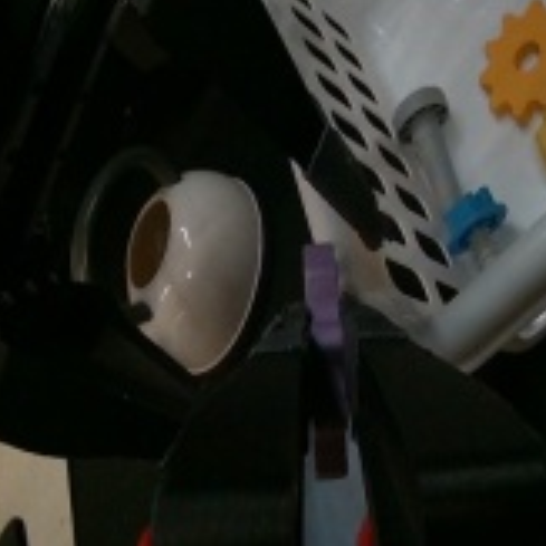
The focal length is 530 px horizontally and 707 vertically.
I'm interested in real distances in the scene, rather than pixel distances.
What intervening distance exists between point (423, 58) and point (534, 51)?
0.067m

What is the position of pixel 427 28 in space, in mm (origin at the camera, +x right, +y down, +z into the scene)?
(94, -112, 315)

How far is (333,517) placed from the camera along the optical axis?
29.3 cm

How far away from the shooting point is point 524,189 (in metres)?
0.250

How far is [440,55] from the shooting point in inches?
11.93

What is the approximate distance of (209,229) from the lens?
1.141 feet

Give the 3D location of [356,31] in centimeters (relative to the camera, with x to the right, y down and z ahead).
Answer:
(5.5, -11.9, 34.2)

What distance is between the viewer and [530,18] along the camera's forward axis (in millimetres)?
261

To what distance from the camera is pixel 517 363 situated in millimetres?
244

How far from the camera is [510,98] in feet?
0.849

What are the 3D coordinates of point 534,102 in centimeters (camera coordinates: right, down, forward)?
(12.9, -6.3, 25.0)

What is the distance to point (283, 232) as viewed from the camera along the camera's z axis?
1.204 ft

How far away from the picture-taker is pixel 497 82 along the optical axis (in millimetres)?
266
